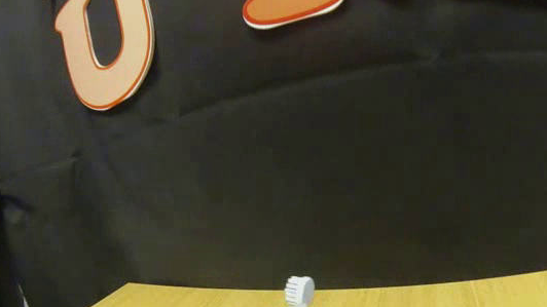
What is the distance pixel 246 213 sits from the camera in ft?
1.39

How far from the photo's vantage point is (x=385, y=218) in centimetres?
34.8

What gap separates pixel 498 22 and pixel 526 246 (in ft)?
0.92

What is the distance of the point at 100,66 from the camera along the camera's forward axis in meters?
0.47

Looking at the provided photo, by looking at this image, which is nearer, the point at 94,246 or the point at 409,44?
the point at 409,44

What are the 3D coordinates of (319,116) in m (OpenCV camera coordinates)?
(0.048, -0.046, 0.350)

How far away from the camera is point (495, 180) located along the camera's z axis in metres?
0.28

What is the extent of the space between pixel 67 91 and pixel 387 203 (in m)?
0.58

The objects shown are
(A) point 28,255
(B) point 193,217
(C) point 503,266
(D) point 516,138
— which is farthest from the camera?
(A) point 28,255

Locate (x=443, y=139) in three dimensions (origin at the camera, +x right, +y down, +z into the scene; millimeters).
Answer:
(169, -23, 300)

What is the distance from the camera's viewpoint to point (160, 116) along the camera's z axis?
43.9cm

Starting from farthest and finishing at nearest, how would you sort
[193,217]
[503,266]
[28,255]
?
[28,255], [193,217], [503,266]

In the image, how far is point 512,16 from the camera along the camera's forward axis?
0.764 ft

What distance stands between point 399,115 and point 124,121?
387mm

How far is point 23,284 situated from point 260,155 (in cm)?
67.2

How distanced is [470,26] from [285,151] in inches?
10.12

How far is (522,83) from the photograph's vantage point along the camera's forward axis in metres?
0.25

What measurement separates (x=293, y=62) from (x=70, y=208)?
1.800ft

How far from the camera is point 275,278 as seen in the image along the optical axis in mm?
437

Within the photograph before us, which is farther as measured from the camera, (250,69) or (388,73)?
(250,69)

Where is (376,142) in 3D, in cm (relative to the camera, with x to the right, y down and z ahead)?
(10.7, -1.6, 33.1)

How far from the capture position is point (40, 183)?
0.57 metres

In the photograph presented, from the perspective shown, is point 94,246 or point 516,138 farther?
point 94,246
